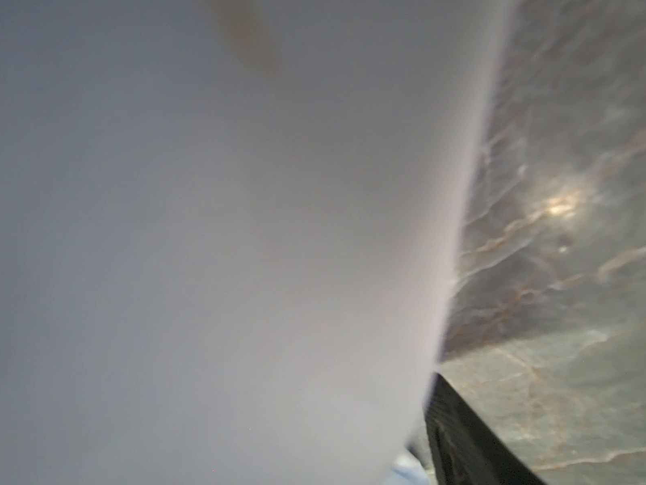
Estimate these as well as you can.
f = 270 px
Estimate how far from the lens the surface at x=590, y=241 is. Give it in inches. Depth: 2.4 in.
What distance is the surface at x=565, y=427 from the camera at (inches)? It's 3.9 in away.
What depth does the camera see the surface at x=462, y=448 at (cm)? Roughly 6.2 cm.
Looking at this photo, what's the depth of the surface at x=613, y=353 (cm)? Its depth is about 7.4 cm.
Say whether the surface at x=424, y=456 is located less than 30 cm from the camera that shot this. Yep
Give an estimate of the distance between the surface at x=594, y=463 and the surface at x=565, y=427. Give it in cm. 2.5 cm or so.
